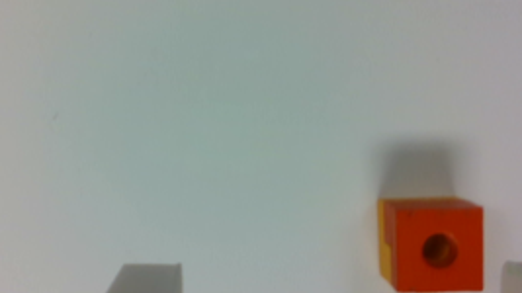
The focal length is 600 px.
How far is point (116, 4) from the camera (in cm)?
30.1
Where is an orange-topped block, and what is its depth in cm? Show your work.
Position in the image: (429, 235)
Opposite edges: (380, 245), (481, 245)
Span in the image = 481 - 380 = 101 px
Physical span ≈ 4.5 cm
Distance from the camera = focal length * physical span / span in the image = 600 * 4.5 / 101 = 26.7 cm
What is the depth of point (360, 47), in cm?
30.1
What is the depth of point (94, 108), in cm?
30.4
